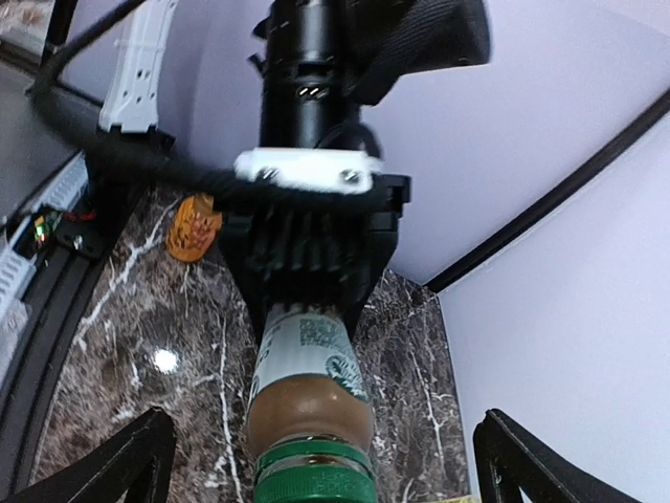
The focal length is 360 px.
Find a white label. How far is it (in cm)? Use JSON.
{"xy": [304, 343], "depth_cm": 14.4}
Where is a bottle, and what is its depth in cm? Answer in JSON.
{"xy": [310, 427], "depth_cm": 11.1}
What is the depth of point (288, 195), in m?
0.104
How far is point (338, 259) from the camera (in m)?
0.166
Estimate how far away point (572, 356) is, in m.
0.544
